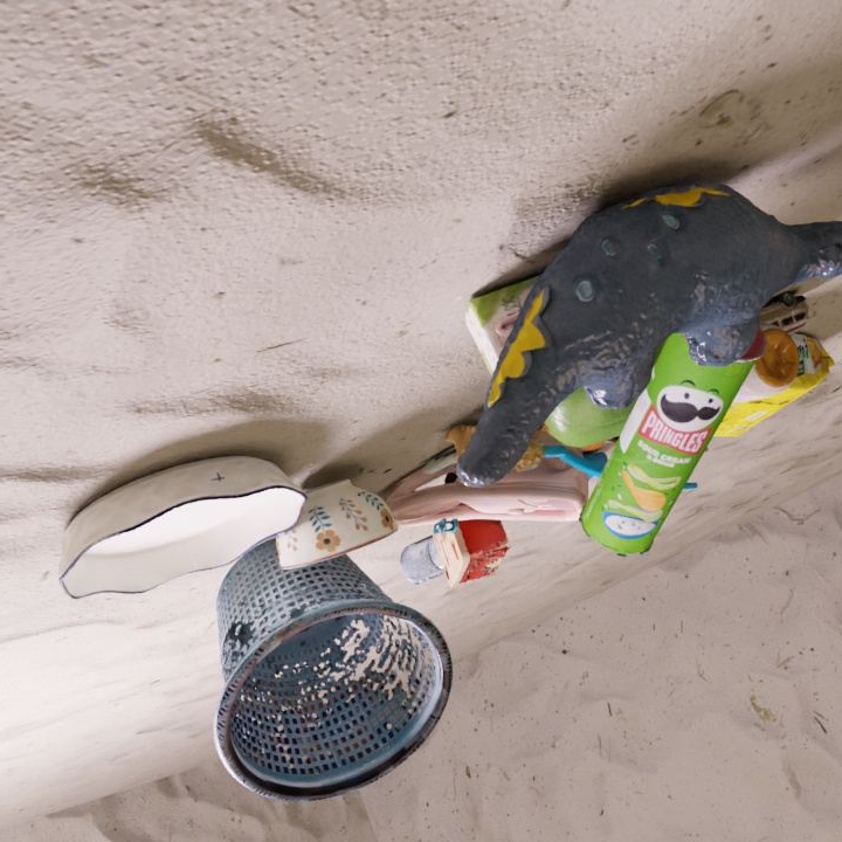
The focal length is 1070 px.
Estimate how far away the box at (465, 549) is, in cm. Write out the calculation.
Opposite edges: (434, 546), (509, 546)
Real span parallel to the image plane ≈ 9.3 cm
Span in the image = 509 − 434 = 75 px
Depth = focal length × real span / span in the image = 1070 × 9.3 / 75 = 132.7 cm
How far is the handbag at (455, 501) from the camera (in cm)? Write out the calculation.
Opposite edges: (383, 492), (589, 488)
Real span parallel to the image plane ≈ 22.4 cm
Span in the image = √((589 − 383)² + (492 − 488)²) = 206 px
Depth = focal length × real span / span in the image = 1070 × 22.4 / 206 = 116.3 cm
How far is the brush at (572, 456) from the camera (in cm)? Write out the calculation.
Opposite edges: (452, 450), (696, 483)
Real span parallel to the image plane ≈ 23.8 cm
Span in the image = √((696 − 452)² + (483 − 450)²) = 246 px
Depth = focal length × real span / span in the image = 1070 × 23.8 / 246 = 103.5 cm
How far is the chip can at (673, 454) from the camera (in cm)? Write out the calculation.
Opposite edges: (702, 364), (606, 549)
Real span parallel to the image plane ≈ 16.9 cm
Span in the image = √((702 − 606)² + (549 − 364)²) = 208 px
Depth = focal length × real span / span in the image = 1070 × 16.9 / 208 = 86.9 cm
